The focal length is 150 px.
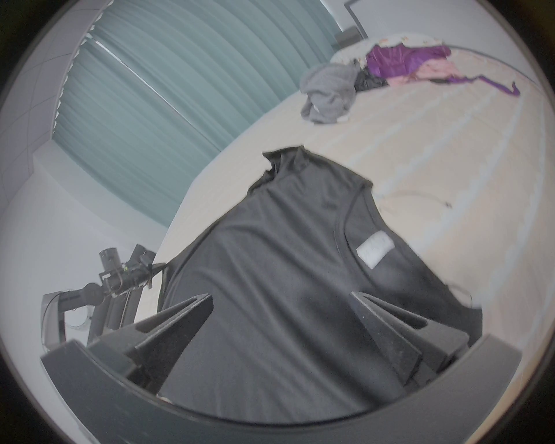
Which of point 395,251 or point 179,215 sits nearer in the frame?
point 395,251

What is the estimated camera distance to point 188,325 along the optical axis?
0.062m

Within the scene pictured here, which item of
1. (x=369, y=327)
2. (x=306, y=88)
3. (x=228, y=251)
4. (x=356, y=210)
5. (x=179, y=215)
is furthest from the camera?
(x=179, y=215)

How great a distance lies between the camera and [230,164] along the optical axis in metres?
0.649

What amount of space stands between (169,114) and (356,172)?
5.810 feet

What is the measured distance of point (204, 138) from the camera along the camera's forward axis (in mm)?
1332

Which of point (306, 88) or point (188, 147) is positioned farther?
point (188, 147)

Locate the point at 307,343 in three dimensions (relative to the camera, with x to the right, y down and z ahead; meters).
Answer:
(0.028, 0.112, 0.114)

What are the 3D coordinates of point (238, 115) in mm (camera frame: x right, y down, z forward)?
(-374, -1024, 1227)

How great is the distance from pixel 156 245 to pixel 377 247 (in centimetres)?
268.6

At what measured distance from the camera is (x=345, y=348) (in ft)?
0.308

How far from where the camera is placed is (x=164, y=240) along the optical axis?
2.618 feet

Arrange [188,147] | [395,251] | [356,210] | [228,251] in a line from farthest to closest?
1. [188,147]
2. [228,251]
3. [356,210]
4. [395,251]

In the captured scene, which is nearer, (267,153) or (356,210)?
(356,210)

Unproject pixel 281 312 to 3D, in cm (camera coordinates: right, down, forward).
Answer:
(0.5, 9.8, 14.7)

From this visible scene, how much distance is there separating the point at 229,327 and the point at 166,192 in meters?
2.181

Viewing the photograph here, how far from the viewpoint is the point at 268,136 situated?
53.7 cm

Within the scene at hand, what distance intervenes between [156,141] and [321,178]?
1888 mm

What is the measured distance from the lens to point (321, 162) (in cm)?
22.7

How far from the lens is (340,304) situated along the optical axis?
11.8cm

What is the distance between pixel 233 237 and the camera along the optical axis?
0.289 m

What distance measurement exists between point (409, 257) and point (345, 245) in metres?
0.064

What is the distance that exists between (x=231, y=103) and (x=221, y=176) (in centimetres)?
104.4
